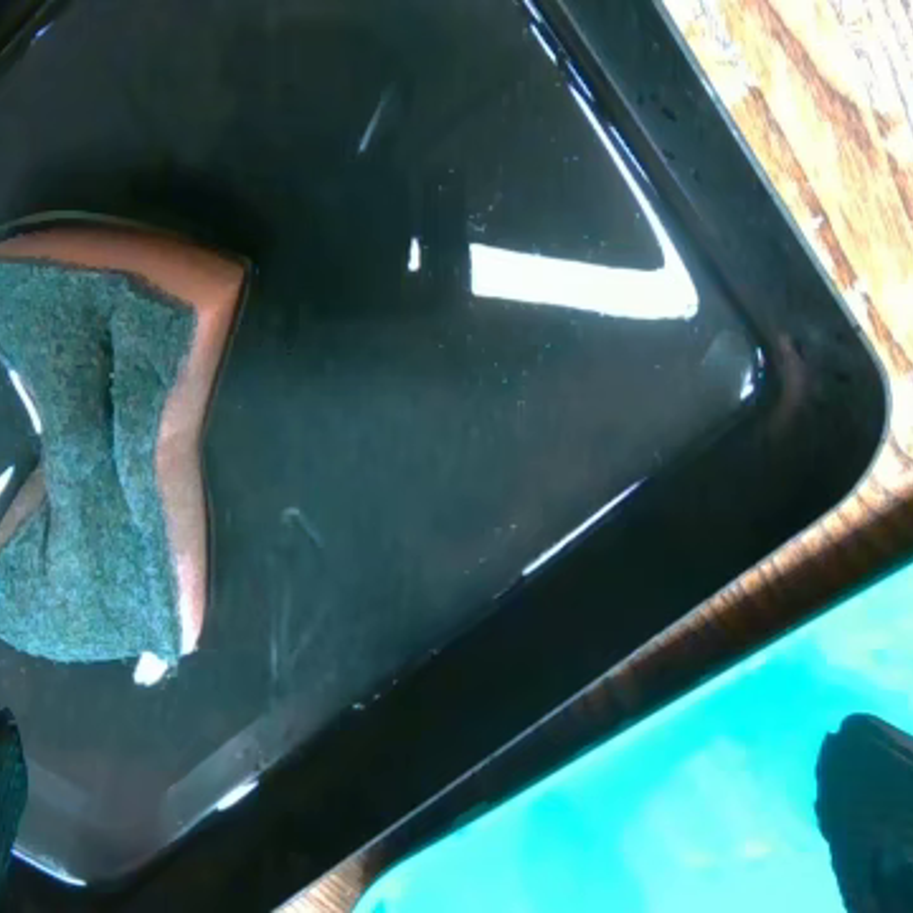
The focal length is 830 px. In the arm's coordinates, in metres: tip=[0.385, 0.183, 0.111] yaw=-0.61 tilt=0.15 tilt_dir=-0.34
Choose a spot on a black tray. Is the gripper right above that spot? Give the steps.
Black tray: at (310, 186)
Where the gripper would land: (355, 409)
Gap right in the picture ≈ -0.009 m
Gap up in the picture ≈ 0.051 m
Picture right, in the arm's axes = (cos(yaw), sin(yaw)) = (cos(-0.61), sin(-0.61)) = (0.820, -0.573)
Picture up, in the arm's axes = (-sin(yaw), cos(yaw)) = (0.573, 0.820)
Move = gap right * picture right + gap up * picture up = -0.009 * (0.820, -0.573) + 0.051 * (0.573, 0.820) = (0.022, 0.047) m
Goal = tip + move = (0.385, 0.183) + (0.022, 0.047) = (0.407, 0.230) m
Length of the move = sqrt(0.022^2 + 0.047^2) = 0.052 m
Lined up (within 0.02 m)? 0.052 >= 0.02, so no
